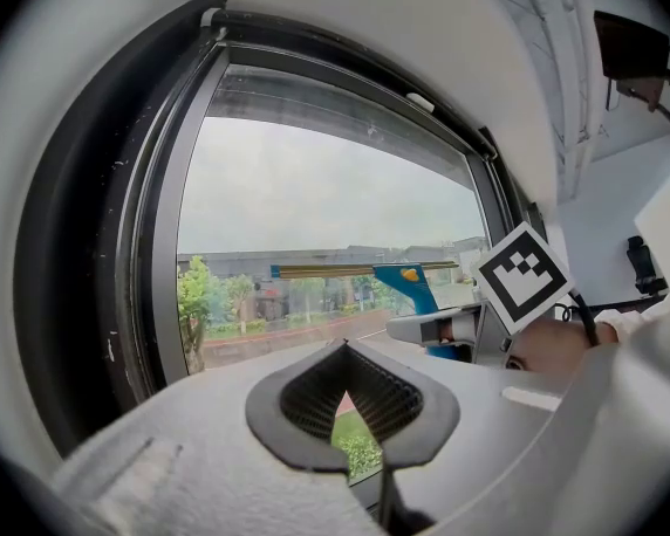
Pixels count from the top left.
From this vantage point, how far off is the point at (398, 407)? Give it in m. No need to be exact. Roughly 0.06 m from the viewpoint.
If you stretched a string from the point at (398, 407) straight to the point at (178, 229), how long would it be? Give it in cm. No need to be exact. Around 24 cm, point to point.
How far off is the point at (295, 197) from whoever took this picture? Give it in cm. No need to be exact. I'd estimate 24 cm.
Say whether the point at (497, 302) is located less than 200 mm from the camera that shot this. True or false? True
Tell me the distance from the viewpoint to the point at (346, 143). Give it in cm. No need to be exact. Its depth is about 29 cm.
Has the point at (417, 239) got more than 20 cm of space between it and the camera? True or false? True
